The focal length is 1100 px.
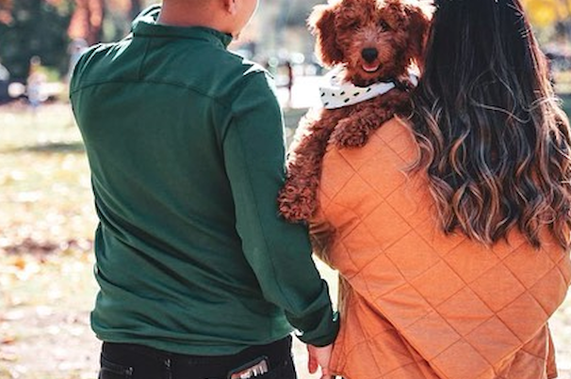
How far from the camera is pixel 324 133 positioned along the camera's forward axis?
304 cm

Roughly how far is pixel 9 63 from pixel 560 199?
5698 centimetres

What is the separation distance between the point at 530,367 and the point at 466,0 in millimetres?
989

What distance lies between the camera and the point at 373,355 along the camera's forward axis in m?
2.86

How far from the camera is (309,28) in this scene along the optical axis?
3245mm

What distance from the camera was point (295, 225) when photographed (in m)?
2.80

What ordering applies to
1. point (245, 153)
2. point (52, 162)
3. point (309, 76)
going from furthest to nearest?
point (309, 76)
point (52, 162)
point (245, 153)

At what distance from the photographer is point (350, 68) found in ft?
10.2

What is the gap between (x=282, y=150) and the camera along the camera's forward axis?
2.75 m

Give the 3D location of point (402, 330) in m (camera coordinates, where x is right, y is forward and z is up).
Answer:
(0.30, 2.80, -0.36)

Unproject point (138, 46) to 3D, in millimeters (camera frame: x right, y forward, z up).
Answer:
(-384, 2897, 376)

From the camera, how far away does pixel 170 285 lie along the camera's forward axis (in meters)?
2.83

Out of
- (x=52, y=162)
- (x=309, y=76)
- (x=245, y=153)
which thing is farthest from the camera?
(x=309, y=76)

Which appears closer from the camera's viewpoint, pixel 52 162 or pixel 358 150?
pixel 358 150

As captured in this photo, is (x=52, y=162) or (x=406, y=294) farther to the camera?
(x=52, y=162)

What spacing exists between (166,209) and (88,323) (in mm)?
5821

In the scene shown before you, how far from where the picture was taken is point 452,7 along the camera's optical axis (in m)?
2.83

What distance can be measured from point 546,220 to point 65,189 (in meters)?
13.4

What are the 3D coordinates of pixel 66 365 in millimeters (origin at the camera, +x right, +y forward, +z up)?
(-1468, 7409, -1182)

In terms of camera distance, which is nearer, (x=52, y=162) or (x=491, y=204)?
(x=491, y=204)

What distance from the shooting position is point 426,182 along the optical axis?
9.06ft

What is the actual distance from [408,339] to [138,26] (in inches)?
42.9

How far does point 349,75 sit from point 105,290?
910mm
